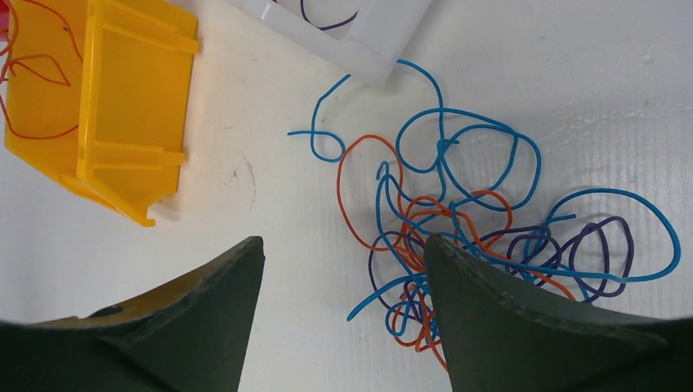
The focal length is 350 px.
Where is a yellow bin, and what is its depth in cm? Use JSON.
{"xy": [116, 159], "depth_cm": 24.2}
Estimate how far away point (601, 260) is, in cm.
16.1
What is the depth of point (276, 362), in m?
0.258
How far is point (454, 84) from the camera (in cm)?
19.0
